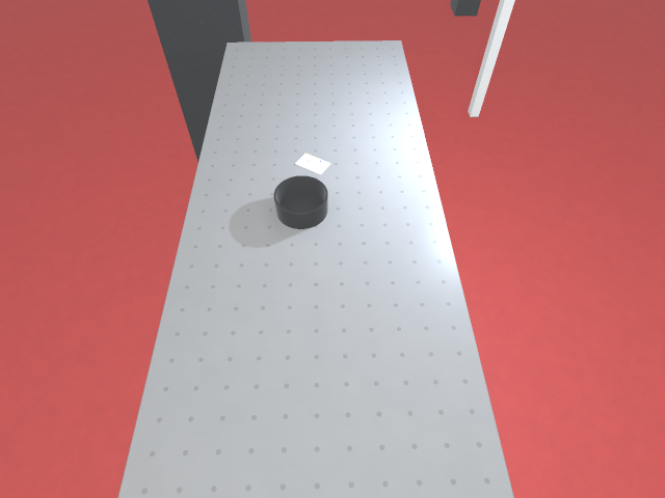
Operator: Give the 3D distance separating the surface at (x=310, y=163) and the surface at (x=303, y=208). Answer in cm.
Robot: 17.0
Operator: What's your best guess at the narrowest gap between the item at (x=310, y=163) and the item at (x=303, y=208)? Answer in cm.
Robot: 7.0
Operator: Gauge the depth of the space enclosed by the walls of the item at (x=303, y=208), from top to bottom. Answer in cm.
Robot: 5.2
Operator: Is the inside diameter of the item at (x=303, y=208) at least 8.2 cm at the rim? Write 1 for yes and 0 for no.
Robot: 1
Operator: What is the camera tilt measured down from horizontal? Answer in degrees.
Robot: 52
